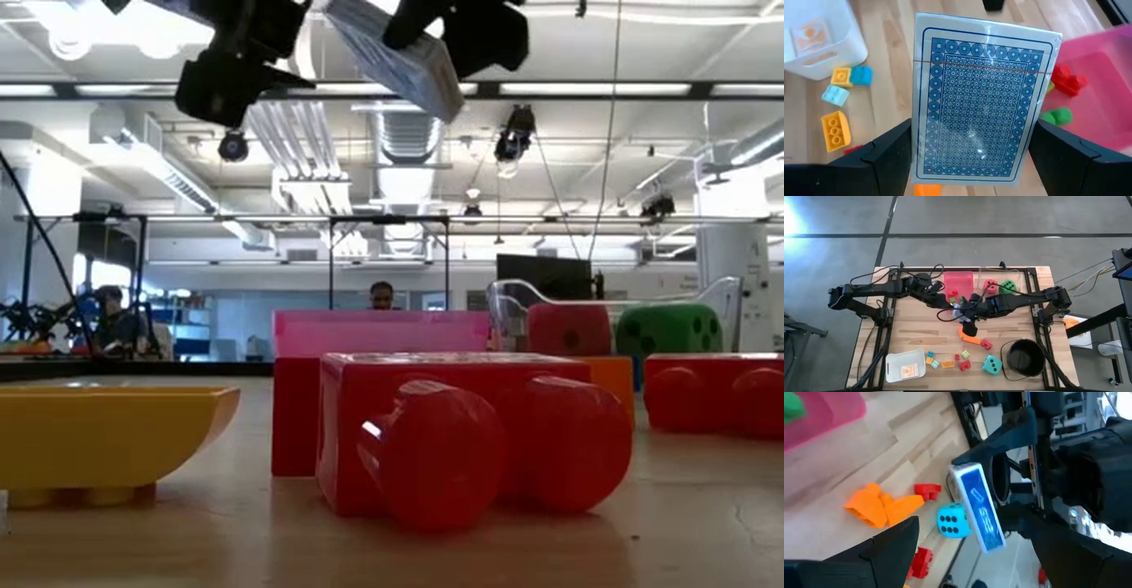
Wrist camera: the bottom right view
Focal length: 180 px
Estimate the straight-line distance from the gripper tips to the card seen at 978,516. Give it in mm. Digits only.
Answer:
16
